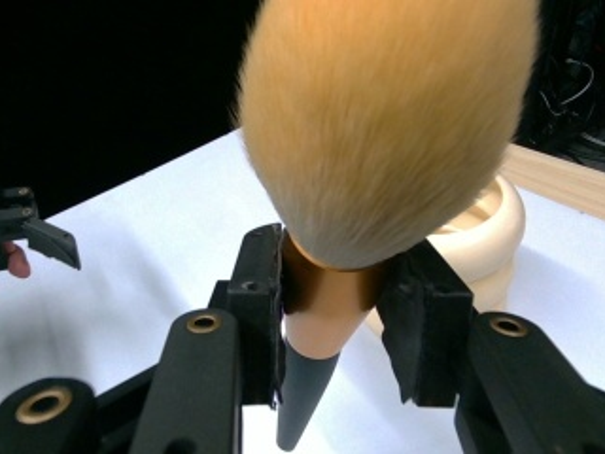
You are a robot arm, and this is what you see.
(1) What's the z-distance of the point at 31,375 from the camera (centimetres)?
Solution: In this image, the depth of the point at 31,375 is roughly 30.8 cm.
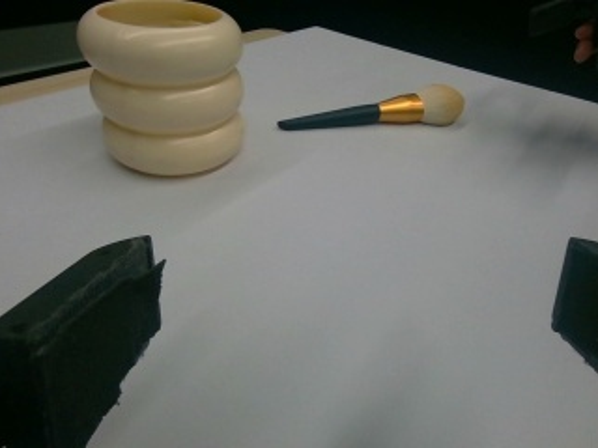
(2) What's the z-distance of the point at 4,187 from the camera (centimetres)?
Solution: In this image, the depth of the point at 4,187 is roughly 27.3 cm.
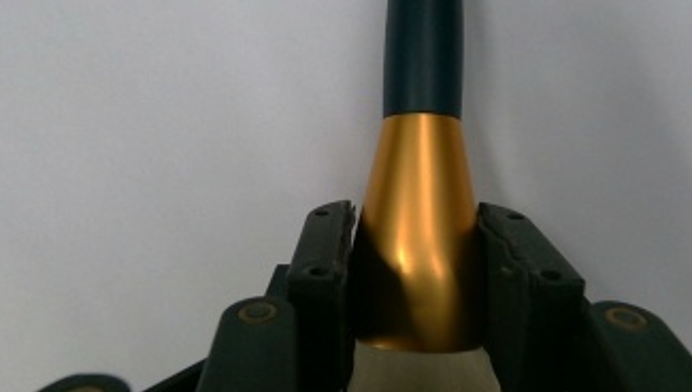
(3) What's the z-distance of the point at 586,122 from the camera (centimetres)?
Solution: In this image, the depth of the point at 586,122 is roughly 11.4 cm.
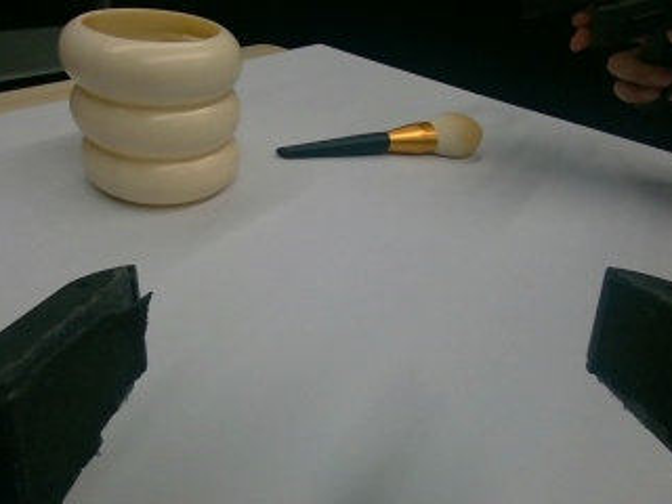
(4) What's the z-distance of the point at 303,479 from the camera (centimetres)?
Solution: In this image, the depth of the point at 303,479 is roughly 17.1 cm.
